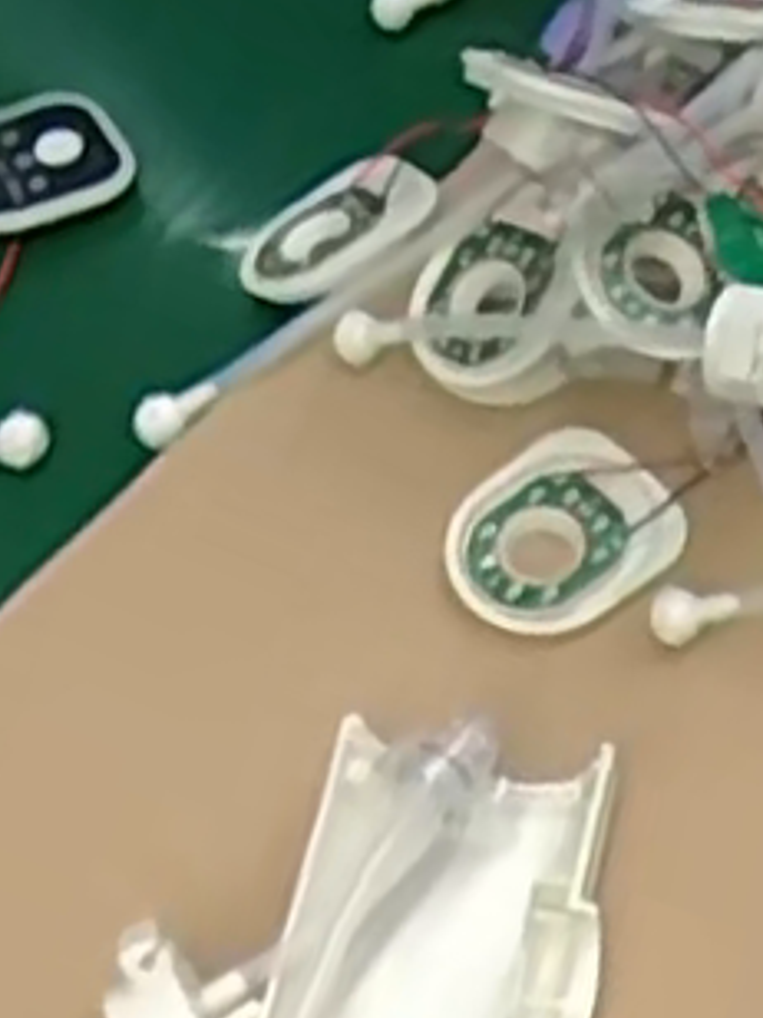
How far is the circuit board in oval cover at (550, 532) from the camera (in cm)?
50.3
